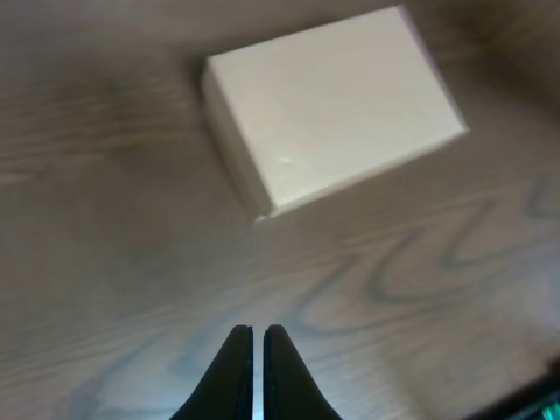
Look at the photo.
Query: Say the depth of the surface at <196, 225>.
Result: 37.5cm
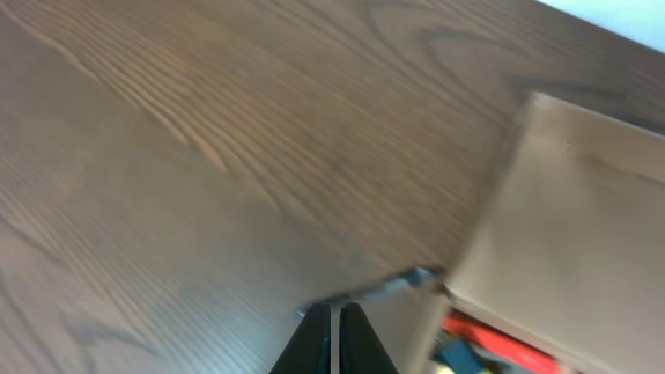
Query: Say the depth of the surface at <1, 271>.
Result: 41.0cm
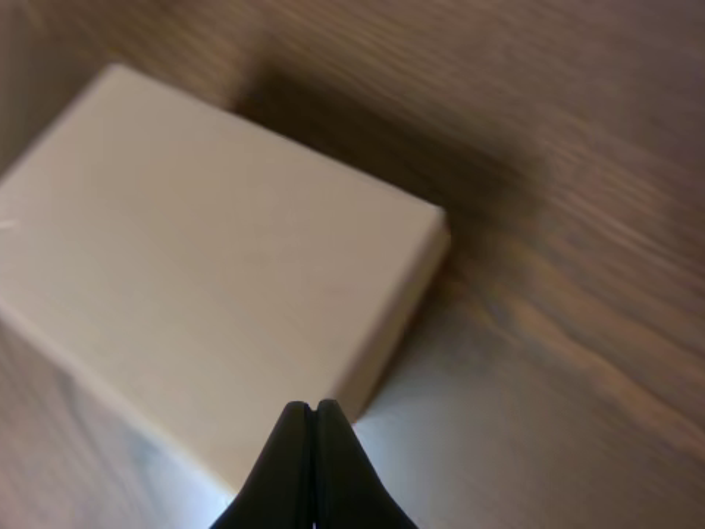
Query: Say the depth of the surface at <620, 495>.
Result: 26.8cm
